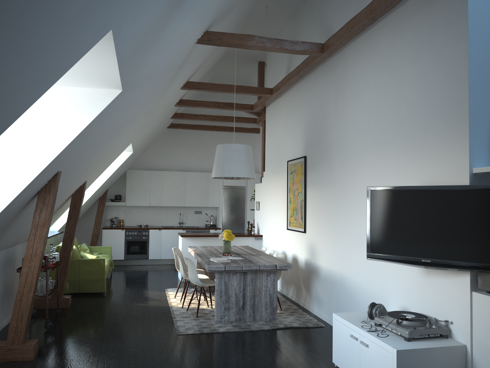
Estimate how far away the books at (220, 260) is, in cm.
570.7
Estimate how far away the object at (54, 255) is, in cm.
574.9
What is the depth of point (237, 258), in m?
5.964
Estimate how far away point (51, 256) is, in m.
5.408
